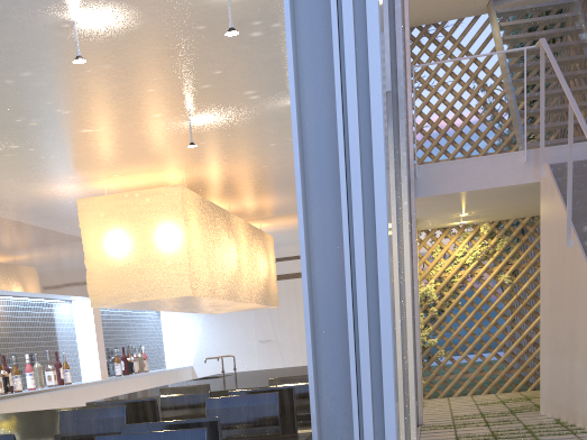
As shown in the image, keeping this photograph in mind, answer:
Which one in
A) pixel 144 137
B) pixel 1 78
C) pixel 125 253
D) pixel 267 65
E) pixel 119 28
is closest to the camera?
pixel 119 28

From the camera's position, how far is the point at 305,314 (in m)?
1.80

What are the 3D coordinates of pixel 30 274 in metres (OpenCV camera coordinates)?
(-1.32, 0.24, 4.88)

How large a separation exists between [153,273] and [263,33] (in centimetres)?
164

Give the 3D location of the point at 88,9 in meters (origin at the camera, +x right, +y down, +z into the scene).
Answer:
(-0.43, -0.40, 2.21)

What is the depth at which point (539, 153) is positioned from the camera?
561 cm

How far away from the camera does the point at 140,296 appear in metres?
3.95

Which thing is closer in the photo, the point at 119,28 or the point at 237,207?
the point at 119,28

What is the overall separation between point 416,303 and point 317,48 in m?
3.66

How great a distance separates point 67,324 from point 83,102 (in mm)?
2940

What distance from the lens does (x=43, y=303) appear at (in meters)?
5.30

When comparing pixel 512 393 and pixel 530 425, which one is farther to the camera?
pixel 512 393

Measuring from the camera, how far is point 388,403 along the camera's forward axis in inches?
69.4

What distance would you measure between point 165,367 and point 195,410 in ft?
13.9

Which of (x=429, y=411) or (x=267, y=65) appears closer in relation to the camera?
(x=267, y=65)

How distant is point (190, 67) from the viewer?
2705 millimetres

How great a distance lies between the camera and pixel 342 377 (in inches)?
72.8

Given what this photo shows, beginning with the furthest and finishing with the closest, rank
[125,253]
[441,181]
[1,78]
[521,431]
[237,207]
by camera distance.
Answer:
[441,181]
[237,207]
[521,431]
[125,253]
[1,78]

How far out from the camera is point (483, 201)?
20.3ft

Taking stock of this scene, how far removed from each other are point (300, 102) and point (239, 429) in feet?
2.78

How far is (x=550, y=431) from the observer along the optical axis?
179 inches

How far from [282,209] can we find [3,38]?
327 centimetres

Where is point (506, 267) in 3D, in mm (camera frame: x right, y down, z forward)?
(1584, 362, 7466)
